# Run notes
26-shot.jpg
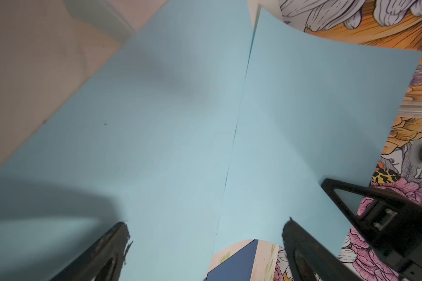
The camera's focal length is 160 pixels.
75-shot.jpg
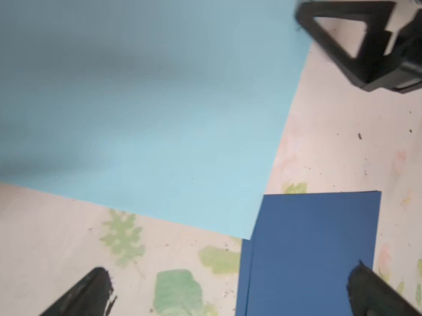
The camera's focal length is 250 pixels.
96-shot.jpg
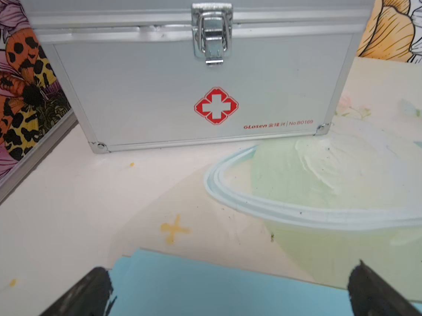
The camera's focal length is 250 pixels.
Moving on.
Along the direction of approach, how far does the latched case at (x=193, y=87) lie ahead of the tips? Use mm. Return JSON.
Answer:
{"value_mm": 141}
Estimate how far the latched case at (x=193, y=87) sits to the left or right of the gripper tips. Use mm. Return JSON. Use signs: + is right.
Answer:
{"right_mm": -33}
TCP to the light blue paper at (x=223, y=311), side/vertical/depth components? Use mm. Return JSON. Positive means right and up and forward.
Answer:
{"right_mm": -6, "up_mm": -74, "forward_mm": 33}
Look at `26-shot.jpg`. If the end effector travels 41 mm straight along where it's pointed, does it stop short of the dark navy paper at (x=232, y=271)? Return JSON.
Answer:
{"value": true}
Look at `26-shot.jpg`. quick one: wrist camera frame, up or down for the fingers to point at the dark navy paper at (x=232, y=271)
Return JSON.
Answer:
{"value": "down"}
